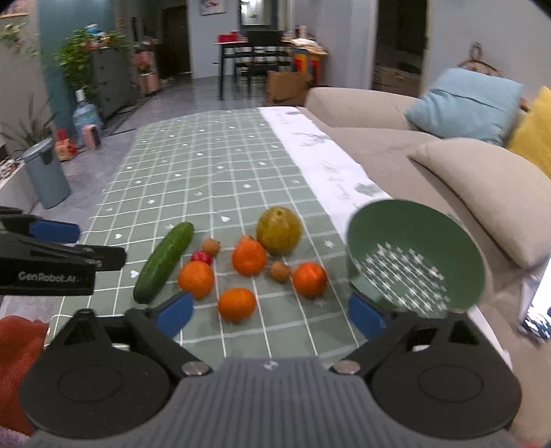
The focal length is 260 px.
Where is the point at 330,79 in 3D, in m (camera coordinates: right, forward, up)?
(0.620, 2.354, 1.635)

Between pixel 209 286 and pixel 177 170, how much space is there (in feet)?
1.190

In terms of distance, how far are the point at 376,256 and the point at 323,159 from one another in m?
0.320

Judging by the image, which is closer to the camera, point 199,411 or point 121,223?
point 199,411

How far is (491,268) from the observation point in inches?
13.51

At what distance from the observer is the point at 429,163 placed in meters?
0.532

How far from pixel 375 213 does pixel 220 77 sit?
313.6 cm

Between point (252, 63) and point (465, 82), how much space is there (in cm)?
254.0

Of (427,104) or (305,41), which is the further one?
(305,41)

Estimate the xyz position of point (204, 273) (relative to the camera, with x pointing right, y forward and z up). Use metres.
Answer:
(-0.081, 0.298, -0.048)

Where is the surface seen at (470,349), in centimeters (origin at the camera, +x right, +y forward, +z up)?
(5.8, 5.3, -3.4)

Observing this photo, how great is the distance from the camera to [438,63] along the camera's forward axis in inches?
40.45

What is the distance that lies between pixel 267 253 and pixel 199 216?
14.5 cm

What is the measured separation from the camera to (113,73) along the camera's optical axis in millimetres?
2255

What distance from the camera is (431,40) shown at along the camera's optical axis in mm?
1007

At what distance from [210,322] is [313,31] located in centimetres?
341.9

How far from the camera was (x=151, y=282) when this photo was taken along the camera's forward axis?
291mm

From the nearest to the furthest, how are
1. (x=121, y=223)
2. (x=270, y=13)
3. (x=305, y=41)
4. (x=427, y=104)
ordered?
(x=121, y=223) < (x=427, y=104) < (x=305, y=41) < (x=270, y=13)

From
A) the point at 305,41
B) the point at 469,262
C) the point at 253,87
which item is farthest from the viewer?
the point at 253,87

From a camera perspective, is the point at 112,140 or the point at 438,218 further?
the point at 112,140

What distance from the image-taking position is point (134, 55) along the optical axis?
3.473m

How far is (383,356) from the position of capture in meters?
0.060

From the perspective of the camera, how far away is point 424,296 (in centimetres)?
30.3
